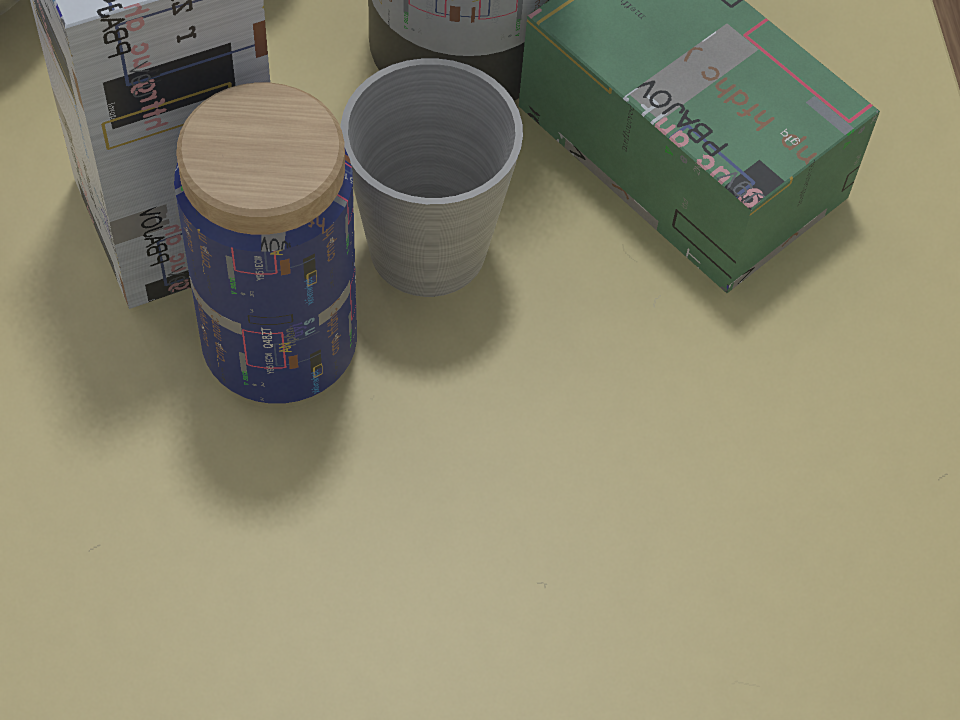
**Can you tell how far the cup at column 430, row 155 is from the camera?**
80.0 cm

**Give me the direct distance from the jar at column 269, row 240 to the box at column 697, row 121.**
20.6 cm

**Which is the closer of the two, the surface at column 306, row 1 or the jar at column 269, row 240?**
The jar at column 269, row 240

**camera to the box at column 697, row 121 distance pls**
77.5 cm

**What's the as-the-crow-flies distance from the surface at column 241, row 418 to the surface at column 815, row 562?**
24.1 cm

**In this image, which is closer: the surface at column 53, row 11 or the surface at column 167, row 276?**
The surface at column 53, row 11

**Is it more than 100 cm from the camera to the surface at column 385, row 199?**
No

